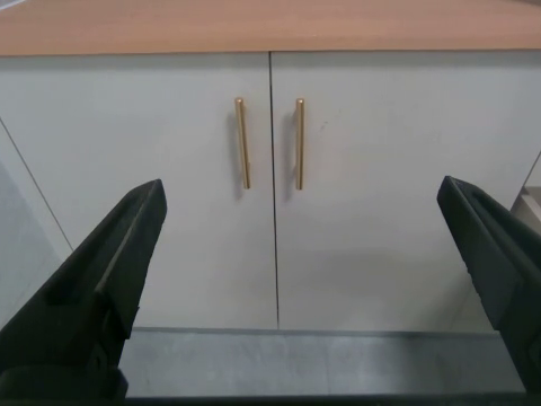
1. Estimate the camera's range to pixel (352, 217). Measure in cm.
65.9 centimeters.
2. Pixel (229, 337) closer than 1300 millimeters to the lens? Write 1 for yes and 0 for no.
1
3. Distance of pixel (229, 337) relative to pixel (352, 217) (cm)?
56.1 centimeters.
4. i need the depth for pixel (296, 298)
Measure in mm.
832 millimeters.
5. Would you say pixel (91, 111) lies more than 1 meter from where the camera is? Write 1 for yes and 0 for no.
0
